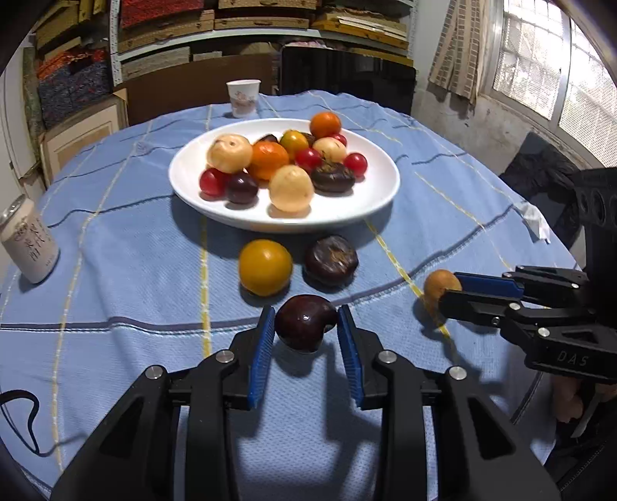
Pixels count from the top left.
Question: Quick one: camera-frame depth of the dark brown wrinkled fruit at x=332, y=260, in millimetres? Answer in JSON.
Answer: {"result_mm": 167}

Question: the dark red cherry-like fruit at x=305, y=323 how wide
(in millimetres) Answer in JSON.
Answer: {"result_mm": 25}

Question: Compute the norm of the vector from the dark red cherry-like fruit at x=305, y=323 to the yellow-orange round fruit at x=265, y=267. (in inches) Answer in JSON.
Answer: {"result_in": 2.0}

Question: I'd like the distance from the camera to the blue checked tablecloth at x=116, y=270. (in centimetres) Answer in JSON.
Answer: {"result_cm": 15.9}

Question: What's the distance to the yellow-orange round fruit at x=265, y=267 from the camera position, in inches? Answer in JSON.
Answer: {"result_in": 5.8}

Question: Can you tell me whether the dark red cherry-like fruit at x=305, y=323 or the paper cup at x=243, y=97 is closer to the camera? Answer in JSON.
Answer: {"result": "dark red cherry-like fruit"}

